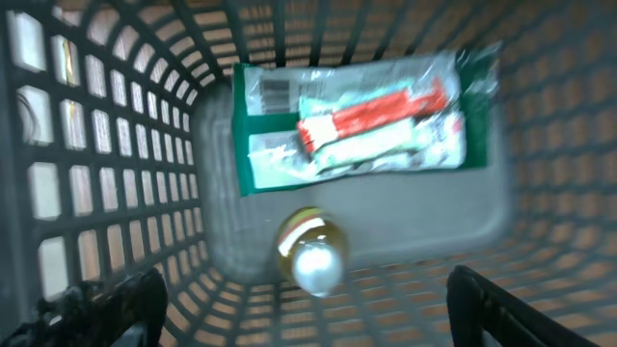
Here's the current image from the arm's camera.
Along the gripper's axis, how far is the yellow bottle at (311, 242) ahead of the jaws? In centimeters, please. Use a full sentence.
Looking down the gripper's axis, the fingertips are behind the yellow bottle at (311, 242) by 8.8 cm.

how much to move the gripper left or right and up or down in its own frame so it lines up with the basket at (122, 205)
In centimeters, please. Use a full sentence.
The alignment correction needed for the basket at (122, 205) in the gripper's own frame is 12.1 cm to the left and 3.5 cm down.

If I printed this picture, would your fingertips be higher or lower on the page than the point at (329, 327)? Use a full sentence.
In the picture, the fingertips appear higher than the point at (329, 327).

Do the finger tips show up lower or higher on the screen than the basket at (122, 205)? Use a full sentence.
The finger tips are lower in the shot.

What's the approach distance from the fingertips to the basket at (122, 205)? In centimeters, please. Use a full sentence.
Projected onto the approach axis, the distance from the fingertips to the basket at (122, 205) comes to 10.1 cm.

